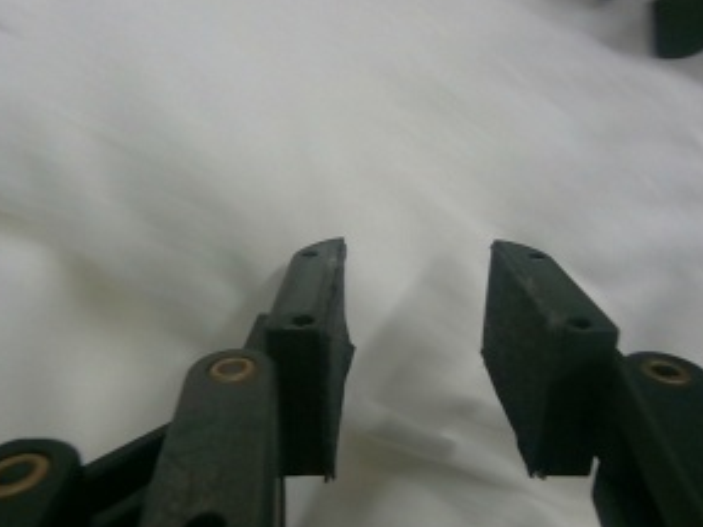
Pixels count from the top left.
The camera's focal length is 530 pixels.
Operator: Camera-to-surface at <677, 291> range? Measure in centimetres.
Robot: 19.3 cm
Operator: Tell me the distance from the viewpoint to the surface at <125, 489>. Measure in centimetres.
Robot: 6.8 cm
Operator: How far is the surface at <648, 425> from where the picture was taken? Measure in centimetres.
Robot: 6.2 cm
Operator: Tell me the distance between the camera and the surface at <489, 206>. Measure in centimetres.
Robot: 19.2 cm
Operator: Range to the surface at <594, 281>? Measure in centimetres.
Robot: 19.2 cm
